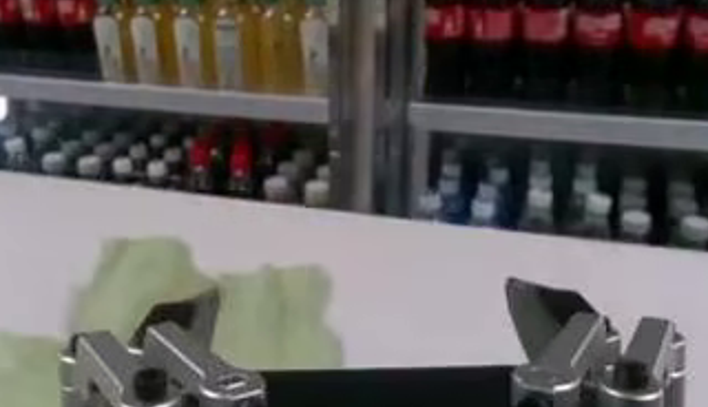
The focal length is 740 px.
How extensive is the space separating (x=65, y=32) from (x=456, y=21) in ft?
2.142

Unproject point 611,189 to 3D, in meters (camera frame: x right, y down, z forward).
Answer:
(0.412, -0.025, 1.177)

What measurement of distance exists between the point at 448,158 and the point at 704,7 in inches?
18.46

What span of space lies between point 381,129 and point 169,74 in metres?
0.382

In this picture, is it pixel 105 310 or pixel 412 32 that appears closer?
pixel 105 310

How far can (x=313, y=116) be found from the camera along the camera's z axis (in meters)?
1.097

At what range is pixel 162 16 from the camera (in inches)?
45.02

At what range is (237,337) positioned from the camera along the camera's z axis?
0.433 m

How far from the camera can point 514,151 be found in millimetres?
1233

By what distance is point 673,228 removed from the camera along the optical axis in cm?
106.8

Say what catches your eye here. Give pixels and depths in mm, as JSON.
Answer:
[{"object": "sleeve", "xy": [140, 284], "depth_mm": 478}]

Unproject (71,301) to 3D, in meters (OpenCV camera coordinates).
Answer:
(-0.179, 0.062, 0.471)

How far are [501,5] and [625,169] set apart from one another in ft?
1.238

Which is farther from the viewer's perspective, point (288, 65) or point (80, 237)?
point (288, 65)

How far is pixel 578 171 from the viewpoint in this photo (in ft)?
3.788

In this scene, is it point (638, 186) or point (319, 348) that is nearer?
point (319, 348)

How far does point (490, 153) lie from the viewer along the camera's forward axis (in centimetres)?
124.5

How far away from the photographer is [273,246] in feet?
1.741
